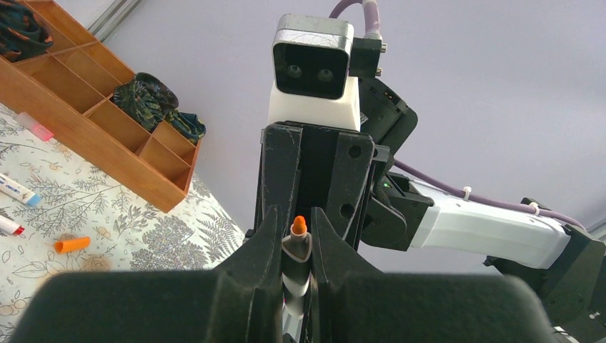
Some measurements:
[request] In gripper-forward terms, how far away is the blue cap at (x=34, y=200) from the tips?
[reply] approx. 10.0 cm
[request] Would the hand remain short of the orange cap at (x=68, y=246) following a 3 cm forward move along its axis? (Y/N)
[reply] Y
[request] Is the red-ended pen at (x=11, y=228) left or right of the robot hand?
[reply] left
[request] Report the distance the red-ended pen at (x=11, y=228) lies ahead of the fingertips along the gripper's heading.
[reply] approx. 6.0 cm
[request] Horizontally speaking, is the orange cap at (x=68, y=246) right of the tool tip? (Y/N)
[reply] N
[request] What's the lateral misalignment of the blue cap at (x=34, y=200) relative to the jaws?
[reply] left: 27.8 cm
